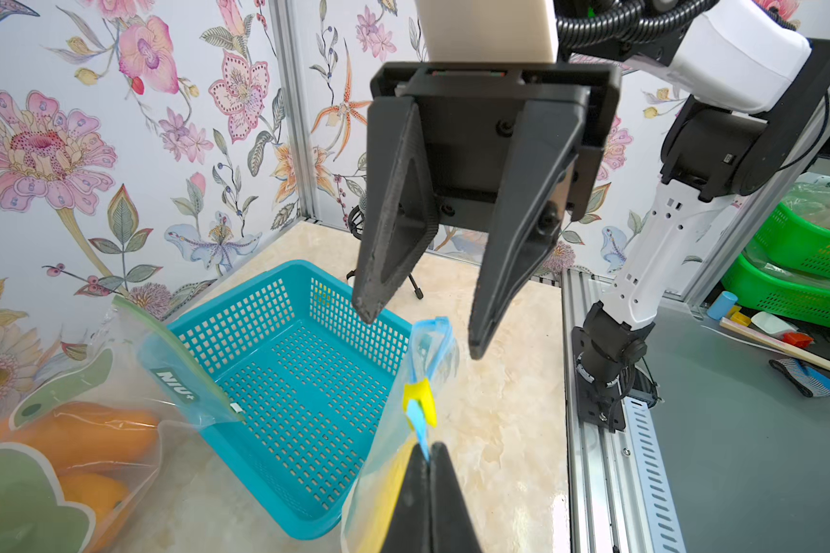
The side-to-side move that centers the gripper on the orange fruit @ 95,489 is 31.9 cm left.
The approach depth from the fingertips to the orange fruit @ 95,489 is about 12.7 cm.
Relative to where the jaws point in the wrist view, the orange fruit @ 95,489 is 21.7 cm down.
